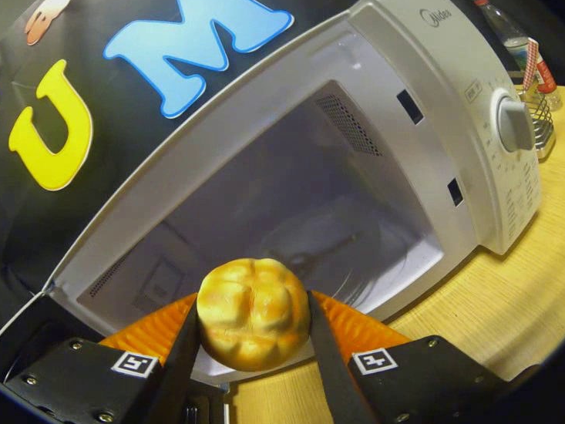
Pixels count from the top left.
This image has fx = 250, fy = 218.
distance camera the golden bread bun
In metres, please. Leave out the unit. 0.110
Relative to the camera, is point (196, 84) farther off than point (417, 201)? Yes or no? yes
